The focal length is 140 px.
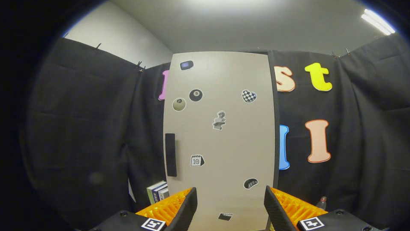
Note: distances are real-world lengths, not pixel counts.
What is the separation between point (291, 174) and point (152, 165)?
96.5 cm

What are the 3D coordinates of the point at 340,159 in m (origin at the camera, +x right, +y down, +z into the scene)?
(0.818, 0.278, 0.519)

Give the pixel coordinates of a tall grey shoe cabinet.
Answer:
[221, 142]

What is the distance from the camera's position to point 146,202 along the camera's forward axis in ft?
2.759

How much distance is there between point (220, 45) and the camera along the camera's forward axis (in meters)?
2.301

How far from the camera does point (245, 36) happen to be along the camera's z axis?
6.413 feet

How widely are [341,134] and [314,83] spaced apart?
1.438ft

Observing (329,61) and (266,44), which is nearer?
(329,61)

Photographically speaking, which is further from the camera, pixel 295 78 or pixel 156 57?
pixel 156 57

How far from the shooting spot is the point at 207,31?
2.011 metres

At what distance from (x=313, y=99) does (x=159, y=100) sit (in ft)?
3.652

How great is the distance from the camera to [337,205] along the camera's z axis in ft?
1.335

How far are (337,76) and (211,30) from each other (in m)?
2.058

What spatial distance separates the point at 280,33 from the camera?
162.1 centimetres

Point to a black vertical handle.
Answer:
(170, 154)

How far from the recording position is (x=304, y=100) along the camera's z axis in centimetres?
73.2

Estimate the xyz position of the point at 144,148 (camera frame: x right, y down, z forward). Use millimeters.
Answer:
(-470, 265, 971)

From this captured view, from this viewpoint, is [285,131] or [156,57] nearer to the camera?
[285,131]

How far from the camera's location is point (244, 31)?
6.125 feet
